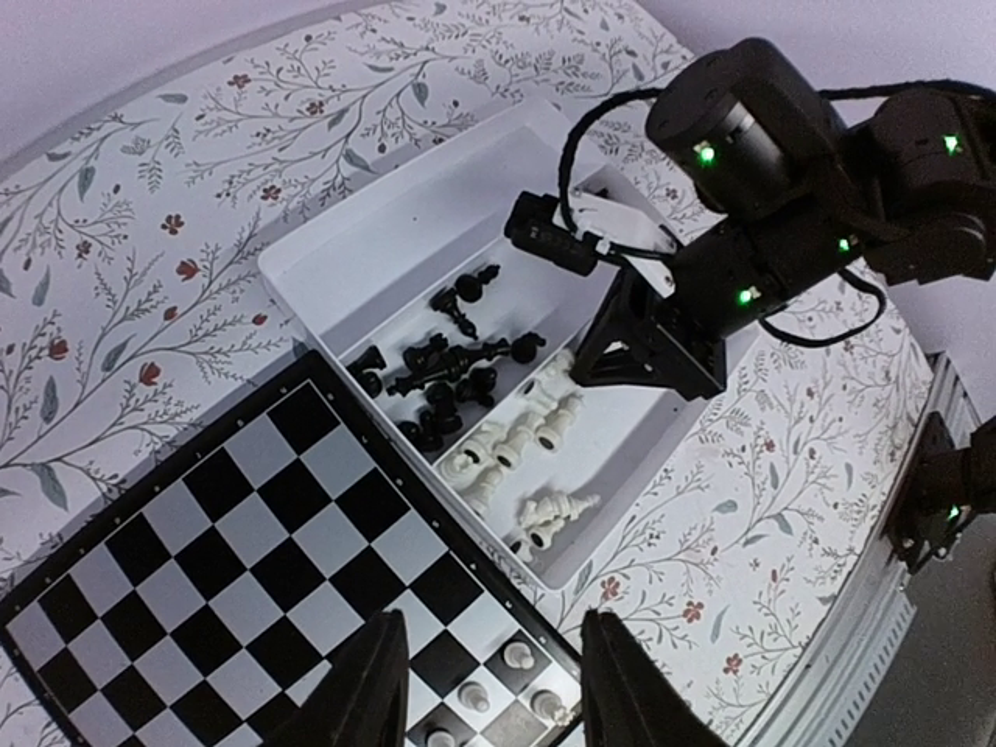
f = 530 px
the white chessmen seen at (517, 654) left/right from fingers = 1.3 centimeters right
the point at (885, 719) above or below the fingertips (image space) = below
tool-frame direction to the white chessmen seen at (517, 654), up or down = down
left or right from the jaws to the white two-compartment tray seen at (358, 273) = left
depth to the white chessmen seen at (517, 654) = 27.7 centimeters
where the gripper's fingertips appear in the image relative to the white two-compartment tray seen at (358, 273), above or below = below
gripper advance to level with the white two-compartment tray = 26.9 centimeters
